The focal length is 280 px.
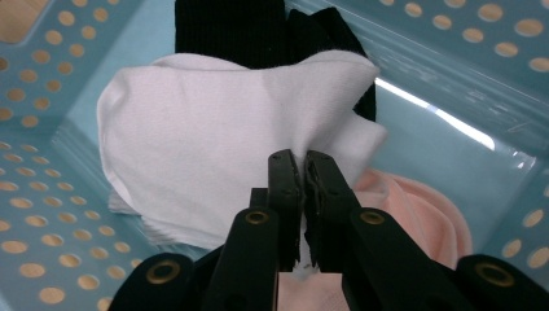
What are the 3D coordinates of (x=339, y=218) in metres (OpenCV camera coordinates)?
(0.017, 0.017, 0.074)

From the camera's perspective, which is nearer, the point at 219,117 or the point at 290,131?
the point at 290,131

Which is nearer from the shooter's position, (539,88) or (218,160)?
(218,160)

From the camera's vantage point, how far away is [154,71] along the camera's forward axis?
0.132 meters

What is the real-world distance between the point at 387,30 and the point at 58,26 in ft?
0.669

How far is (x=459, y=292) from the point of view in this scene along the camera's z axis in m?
0.048

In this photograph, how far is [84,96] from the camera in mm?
212

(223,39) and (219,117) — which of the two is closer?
(219,117)

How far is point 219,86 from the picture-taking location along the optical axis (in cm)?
11.3

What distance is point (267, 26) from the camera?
159 millimetres

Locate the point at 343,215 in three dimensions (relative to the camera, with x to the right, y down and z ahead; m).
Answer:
(0.018, 0.016, 0.074)

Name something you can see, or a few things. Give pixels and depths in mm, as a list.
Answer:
- black sock (240, 33): 165 mm
- pink sock (414, 214): 135 mm
- white sock (207, 141): 119 mm

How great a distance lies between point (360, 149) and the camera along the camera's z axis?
0.098 m

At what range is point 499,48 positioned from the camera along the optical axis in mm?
126

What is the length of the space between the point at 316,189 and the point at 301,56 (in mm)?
89

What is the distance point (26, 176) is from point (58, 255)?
0.219 feet

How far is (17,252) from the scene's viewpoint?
0.120 metres

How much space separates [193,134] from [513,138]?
153 mm
